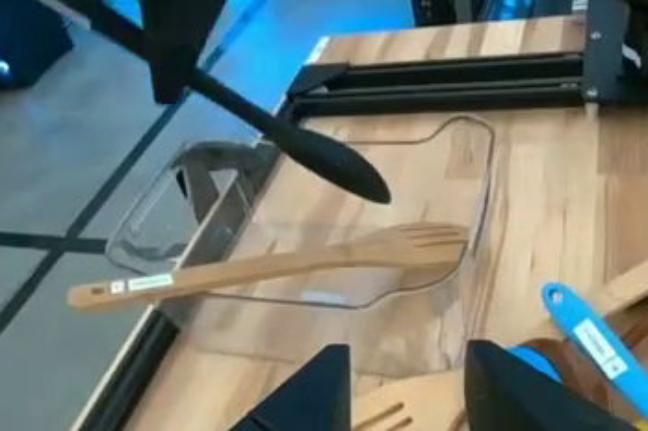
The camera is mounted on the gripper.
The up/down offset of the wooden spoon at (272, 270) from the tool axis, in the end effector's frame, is 9cm down.
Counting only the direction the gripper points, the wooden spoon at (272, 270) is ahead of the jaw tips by 29cm.
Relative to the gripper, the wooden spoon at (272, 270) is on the left.
